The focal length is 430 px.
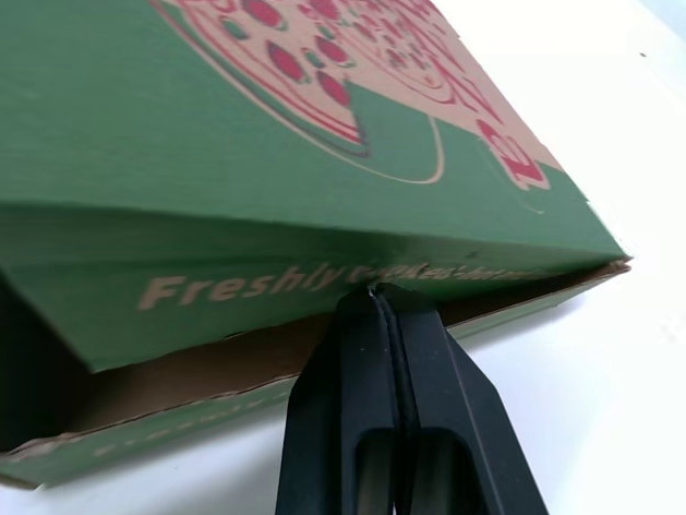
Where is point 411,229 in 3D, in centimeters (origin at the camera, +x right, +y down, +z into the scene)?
(1.3, -0.5, 8.1)

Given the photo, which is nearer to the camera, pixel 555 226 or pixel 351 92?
pixel 351 92

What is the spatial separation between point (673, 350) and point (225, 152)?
26.1 cm

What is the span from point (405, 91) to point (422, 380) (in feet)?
0.310

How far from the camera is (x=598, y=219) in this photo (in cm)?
17.9

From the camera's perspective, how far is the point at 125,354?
0.072 meters

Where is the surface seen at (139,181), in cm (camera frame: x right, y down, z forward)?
(-2.4, -0.9, 5.0)

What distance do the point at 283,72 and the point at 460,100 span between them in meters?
0.096

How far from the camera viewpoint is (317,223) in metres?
0.065

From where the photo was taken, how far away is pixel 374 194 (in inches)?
3.16

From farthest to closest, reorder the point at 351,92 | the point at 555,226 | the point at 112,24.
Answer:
1. the point at 555,226
2. the point at 351,92
3. the point at 112,24

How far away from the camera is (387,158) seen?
94 mm

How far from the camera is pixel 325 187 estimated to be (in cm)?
7.2

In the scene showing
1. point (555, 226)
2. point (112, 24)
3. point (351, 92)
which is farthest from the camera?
point (555, 226)

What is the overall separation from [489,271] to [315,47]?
82 mm

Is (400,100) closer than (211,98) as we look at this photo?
No

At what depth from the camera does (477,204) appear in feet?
0.366

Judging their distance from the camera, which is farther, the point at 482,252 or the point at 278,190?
the point at 482,252

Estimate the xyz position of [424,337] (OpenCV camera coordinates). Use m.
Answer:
(0.014, 0.014, 0.074)

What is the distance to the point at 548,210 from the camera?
15.0cm

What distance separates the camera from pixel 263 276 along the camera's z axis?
0.070m

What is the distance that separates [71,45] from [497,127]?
0.506 ft

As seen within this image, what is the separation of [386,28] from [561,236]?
0.097 m
